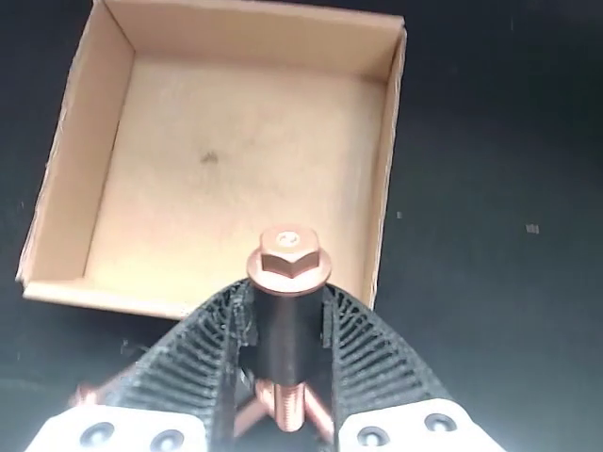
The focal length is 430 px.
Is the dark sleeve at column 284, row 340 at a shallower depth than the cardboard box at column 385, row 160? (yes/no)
Yes.
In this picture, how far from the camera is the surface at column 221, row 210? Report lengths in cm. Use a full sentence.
The range from the camera to the surface at column 221, row 210 is 23.5 cm.
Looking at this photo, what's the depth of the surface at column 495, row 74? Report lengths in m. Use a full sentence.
From where the picture was taken, the surface at column 495, row 74 is about 0.244 m away.
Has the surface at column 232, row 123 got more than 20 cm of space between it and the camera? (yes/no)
Yes.
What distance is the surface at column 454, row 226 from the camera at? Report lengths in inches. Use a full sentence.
Measured from the camera, the surface at column 454, row 226 is 9.0 in away.
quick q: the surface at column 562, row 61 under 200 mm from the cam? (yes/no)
No.
